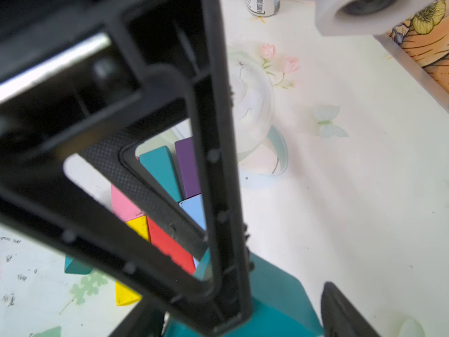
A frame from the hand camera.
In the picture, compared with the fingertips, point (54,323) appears lower.
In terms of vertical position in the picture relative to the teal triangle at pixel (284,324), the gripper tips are further up.
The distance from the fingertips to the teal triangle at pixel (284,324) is 0.9 inches.
